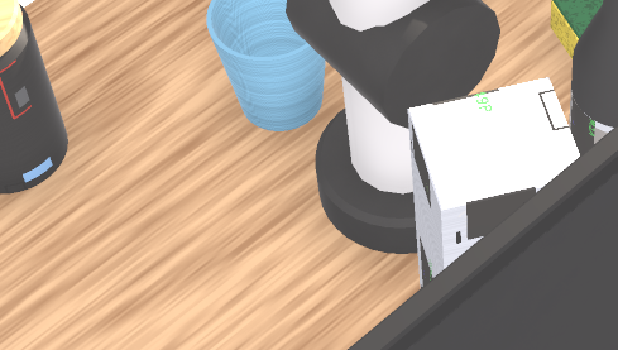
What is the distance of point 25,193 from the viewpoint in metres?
1.060

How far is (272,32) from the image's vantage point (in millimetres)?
1077

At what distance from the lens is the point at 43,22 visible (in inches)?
45.17

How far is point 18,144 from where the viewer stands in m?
1.022

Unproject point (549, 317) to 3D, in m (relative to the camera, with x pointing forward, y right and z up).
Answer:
(0.536, 0.077, -0.046)

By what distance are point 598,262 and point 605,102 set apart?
0.366m

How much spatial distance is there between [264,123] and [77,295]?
16.1 centimetres

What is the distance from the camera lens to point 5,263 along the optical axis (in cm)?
103.0

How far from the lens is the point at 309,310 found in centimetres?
98.9

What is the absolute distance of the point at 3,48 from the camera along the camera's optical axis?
967mm

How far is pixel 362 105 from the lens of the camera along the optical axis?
3.075 feet

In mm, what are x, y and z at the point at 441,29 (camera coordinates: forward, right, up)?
(869, 69, 75)

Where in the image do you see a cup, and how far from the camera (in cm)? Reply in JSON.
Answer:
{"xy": [266, 32], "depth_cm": 107.6}
